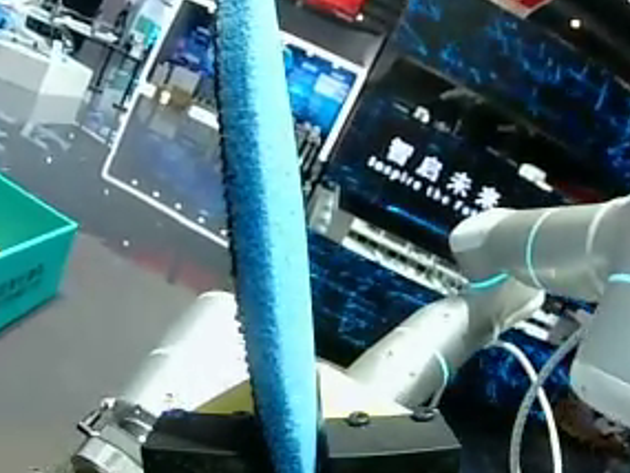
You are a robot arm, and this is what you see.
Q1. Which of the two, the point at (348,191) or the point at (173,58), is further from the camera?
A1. the point at (173,58)

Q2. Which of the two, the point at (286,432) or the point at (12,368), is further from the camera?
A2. the point at (12,368)

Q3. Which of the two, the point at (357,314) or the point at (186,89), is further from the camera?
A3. the point at (186,89)

